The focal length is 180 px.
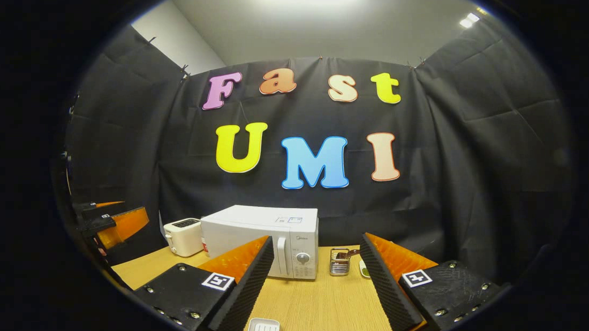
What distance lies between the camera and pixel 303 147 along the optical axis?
2.942 feet

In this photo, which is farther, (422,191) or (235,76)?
(235,76)

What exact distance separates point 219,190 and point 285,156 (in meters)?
0.438

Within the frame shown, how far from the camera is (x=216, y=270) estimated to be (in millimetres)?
83

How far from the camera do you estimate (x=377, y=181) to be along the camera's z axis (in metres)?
0.816

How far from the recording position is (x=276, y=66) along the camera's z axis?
100.6 centimetres

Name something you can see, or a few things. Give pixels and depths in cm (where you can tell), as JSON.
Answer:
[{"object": "control dial", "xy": [302, 258], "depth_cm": 45.5}, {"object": "metal holder", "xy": [338, 261], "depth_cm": 49.9}, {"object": "wooden table", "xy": [324, 307]}, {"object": "toaster", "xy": [183, 236], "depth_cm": 57.8}]

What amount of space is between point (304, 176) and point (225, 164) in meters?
0.453

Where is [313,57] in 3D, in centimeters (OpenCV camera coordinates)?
(10.8, -88.0, 100.1)

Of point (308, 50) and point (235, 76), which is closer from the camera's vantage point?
point (235, 76)

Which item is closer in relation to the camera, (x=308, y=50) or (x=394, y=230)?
(x=394, y=230)

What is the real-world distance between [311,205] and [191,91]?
4.146ft

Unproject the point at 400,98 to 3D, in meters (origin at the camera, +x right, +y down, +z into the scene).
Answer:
(0.661, -0.498, 0.868)

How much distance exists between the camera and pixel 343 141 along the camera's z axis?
87.7 centimetres

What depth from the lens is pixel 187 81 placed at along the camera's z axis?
3.522ft

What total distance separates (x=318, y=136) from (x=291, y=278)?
76.5cm

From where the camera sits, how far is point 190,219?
759 millimetres

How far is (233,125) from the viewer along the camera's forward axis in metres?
0.952
